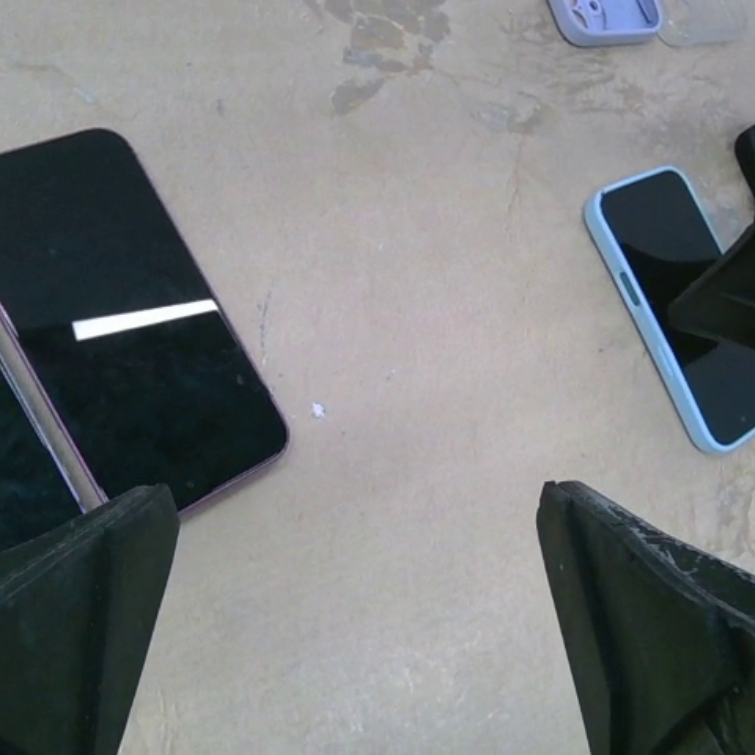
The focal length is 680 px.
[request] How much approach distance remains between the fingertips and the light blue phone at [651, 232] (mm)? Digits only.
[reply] 219
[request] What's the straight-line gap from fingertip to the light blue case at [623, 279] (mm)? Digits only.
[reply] 248
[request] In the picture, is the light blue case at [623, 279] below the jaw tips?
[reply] no
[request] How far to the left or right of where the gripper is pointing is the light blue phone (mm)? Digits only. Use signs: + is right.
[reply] 144
